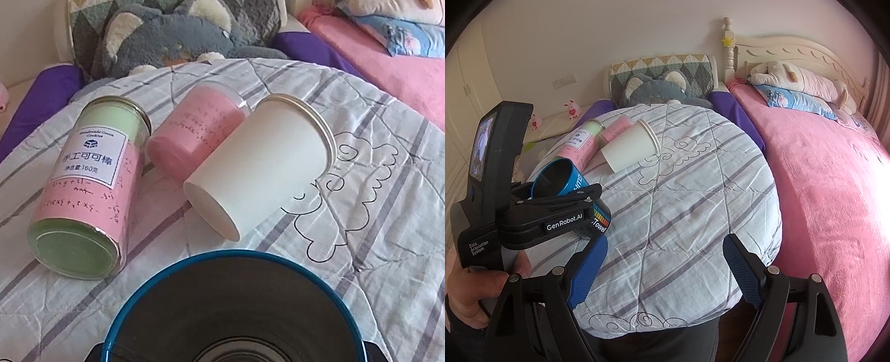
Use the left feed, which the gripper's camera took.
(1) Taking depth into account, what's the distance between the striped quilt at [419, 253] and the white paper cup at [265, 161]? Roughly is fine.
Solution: About 133 mm.
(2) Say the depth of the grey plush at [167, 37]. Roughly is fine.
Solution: About 804 mm.
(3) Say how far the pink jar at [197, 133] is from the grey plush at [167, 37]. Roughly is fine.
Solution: About 697 mm.
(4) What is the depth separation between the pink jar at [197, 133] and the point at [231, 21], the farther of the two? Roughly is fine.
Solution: About 644 mm.
